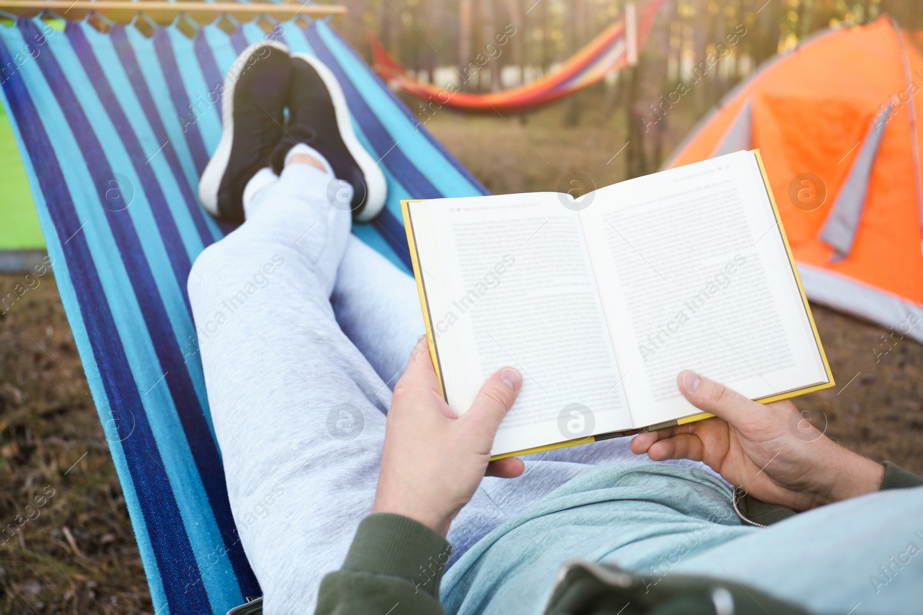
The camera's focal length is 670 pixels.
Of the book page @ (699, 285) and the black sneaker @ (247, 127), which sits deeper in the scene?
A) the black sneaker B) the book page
A) the black sneaker
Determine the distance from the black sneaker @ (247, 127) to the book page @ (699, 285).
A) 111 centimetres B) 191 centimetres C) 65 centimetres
C) 65 centimetres
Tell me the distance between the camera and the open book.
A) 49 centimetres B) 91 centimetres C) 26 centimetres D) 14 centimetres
A) 49 centimetres
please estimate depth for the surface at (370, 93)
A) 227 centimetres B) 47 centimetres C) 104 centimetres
C) 104 centimetres
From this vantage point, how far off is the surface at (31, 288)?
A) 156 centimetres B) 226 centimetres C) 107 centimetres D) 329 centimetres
C) 107 centimetres
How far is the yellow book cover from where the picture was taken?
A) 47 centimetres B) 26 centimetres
A) 47 centimetres
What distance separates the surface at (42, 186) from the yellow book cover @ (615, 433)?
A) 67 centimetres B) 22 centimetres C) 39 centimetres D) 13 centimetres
A) 67 centimetres
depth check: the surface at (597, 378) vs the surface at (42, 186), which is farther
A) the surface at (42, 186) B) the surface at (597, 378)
A) the surface at (42, 186)
